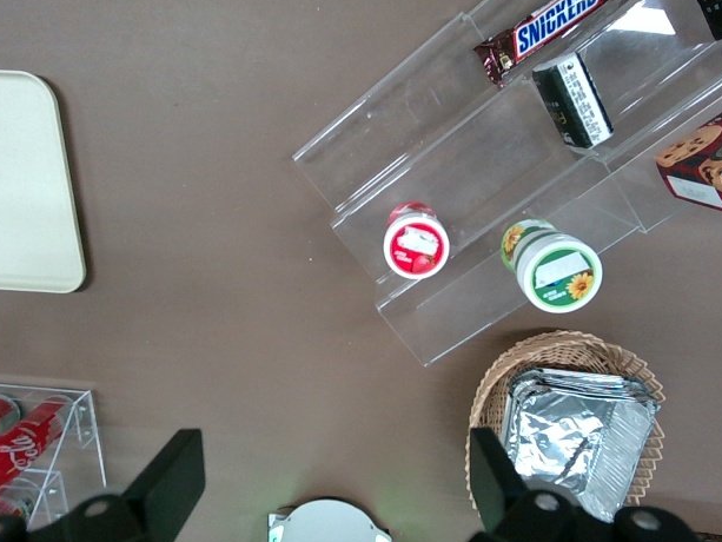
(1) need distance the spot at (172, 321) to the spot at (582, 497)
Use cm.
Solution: They're about 58.3 centimetres apart.
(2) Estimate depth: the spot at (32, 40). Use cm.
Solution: The camera is 50.8 centimetres from the spot at (32, 40).
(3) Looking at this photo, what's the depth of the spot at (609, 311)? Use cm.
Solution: I'd estimate 56.2 centimetres.
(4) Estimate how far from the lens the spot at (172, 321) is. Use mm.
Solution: Around 605 millimetres.
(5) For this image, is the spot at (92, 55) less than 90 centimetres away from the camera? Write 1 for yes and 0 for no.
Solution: 1
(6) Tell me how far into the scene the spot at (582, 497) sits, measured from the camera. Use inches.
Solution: The spot at (582, 497) sits about 22.6 inches away.
